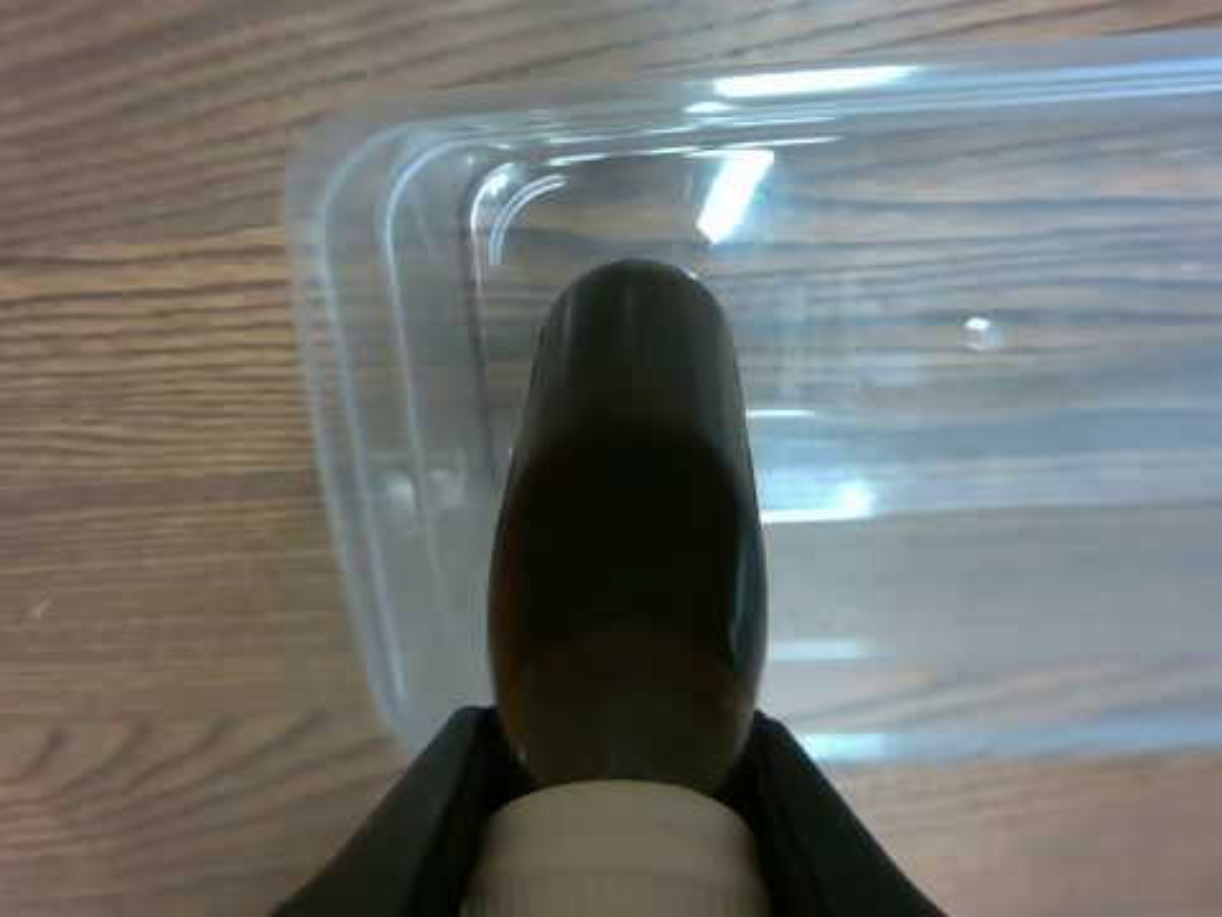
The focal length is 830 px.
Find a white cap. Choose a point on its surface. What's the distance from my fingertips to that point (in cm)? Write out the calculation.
Where the fingertips would meet: pixel (606, 753), depth ≈ 9.5 cm
White cap: pixel (607, 849), depth ≈ 6.6 cm
Ahead = object depth − fingertip depth = 6.6 − 9.5 = -2.9 cm
Right of the fingertips ≈ 0.0 cm
Down from the fingertips ≈ -0.2 cm
Straight-line distance = √(ahead² + right² + down²) = √((-2.9)² + 0.0² + (-0.2)²) = 2.9 cm
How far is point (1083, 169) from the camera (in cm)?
22.4
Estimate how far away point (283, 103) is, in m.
0.220
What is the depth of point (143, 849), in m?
0.311
